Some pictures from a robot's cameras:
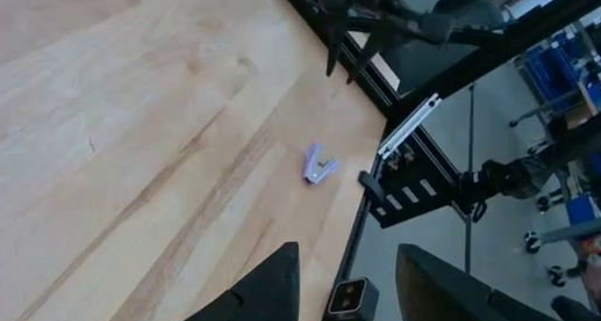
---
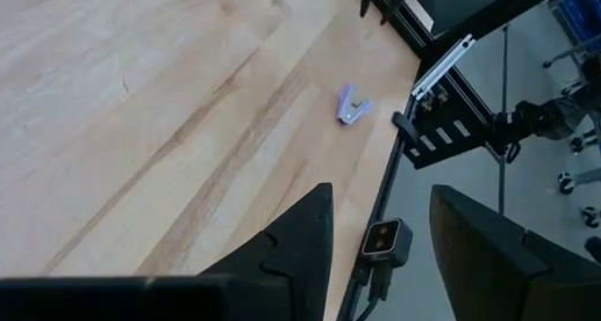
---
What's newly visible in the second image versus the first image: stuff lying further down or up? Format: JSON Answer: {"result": "down"}
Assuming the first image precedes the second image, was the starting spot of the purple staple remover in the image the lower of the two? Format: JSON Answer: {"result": "yes"}
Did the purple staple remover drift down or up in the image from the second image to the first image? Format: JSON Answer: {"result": "down"}
